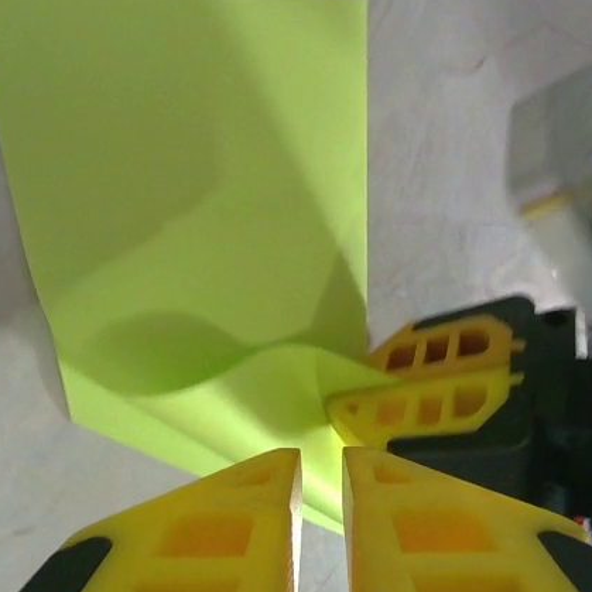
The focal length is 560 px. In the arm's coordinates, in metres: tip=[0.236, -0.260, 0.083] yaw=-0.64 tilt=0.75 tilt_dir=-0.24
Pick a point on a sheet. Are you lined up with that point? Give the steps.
Sheet: at (184, 181)
Going straight down, the gripper lands at: (155, 372)
Error right in the picture ~ 0.010 m
Error up in the picture ~ 0.047 m
Picture right, in the arm's axes = (cos(yaw), sin(yaw)) = (cos(-0.64), sin(-0.64)) = (0.802, -0.597)
Picture up, in the arm's axes = (-sin(yaw), cos(yaw)) = (0.597, 0.802)
Move = error right * picture right + error up * picture up = 0.010 * (0.802, -0.597) + 0.047 * (0.597, 0.802) = (0.036, 0.032) m
Goal = tip + move = (0.236, -0.260) + (0.036, 0.032) = (0.272, -0.228) m
Length of the move = sqrt(0.036**2 + 0.032**2) = 0.048 m
Lined up (within 0.02 m)? 0.048 >= 0.02, so no
